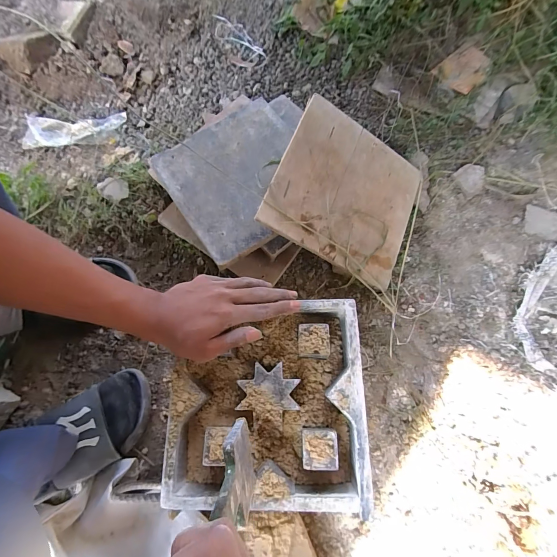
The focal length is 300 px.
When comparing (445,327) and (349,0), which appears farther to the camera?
(349,0)

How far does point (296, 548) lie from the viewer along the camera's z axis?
399 millimetres

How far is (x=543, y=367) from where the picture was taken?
459 mm

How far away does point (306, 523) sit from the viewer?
42.6cm

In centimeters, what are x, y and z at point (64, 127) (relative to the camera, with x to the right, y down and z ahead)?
(-47.5, -33.5, 67.2)

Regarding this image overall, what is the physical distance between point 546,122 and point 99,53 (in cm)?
98.3

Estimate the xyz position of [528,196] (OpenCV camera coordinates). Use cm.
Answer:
(46.0, -15.0, 55.8)

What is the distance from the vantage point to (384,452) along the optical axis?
0.445 m

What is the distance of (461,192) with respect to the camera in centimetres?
56.6

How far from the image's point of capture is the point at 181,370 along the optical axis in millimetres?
370

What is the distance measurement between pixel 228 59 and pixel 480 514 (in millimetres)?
936

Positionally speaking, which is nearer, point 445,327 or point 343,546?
point 343,546

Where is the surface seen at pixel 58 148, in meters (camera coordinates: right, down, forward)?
(-0.469, -0.277, 0.648)

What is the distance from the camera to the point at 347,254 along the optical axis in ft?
1.613

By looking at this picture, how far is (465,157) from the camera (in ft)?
1.936

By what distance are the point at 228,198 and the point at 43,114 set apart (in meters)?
0.535

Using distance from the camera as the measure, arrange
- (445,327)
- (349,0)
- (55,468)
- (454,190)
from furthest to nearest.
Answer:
(349,0)
(454,190)
(445,327)
(55,468)

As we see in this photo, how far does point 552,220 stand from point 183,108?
29.71 inches

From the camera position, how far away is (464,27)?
0.648 m

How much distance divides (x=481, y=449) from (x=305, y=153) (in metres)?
0.512

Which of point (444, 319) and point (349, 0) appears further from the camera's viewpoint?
point (349, 0)

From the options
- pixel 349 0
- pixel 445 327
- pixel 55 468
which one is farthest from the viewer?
pixel 349 0

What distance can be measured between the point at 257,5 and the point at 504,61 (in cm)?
54.4
